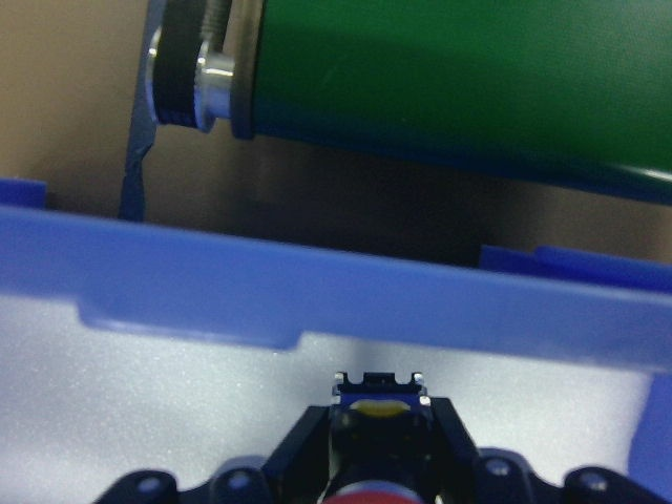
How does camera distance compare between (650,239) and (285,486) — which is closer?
(285,486)

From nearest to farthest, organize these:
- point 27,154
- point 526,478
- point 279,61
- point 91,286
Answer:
point 91,286
point 526,478
point 279,61
point 27,154

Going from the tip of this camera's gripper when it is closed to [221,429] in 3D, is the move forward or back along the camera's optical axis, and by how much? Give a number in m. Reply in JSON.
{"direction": "forward", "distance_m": 0.041}

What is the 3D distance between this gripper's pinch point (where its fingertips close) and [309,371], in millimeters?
49

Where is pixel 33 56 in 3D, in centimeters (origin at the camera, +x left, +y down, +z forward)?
(12.2, -7.8, 19.3)

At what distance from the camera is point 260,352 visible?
0.657ft

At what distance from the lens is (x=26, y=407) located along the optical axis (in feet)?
0.638

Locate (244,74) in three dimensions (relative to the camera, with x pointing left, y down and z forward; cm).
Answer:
(2.5, -4.7, 13.0)

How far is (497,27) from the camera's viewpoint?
0.135 meters

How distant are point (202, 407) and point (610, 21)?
0.641 ft

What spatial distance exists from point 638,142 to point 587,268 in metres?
0.044

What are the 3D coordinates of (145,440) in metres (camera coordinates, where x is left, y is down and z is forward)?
(0.079, 0.077, 0.199)

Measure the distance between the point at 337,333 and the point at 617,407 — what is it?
18.7 cm

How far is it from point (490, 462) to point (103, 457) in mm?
162

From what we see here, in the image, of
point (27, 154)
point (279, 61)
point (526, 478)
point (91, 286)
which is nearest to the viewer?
point (91, 286)

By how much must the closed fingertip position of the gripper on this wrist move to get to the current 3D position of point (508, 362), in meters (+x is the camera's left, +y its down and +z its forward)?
(-0.060, -0.011, 0.044)

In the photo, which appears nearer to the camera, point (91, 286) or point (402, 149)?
point (91, 286)

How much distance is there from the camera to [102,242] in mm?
69

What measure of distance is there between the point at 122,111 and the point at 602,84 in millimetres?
173

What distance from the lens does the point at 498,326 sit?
7.3cm

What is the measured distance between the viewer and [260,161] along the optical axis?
7.91 inches

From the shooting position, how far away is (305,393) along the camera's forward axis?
203mm

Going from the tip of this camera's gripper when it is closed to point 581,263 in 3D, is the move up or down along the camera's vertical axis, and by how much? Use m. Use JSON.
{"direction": "up", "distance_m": 0.055}

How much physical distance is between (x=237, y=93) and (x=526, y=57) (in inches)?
3.18

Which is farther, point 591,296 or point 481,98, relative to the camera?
point 481,98

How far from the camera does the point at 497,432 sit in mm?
207

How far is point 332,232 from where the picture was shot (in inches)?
8.07
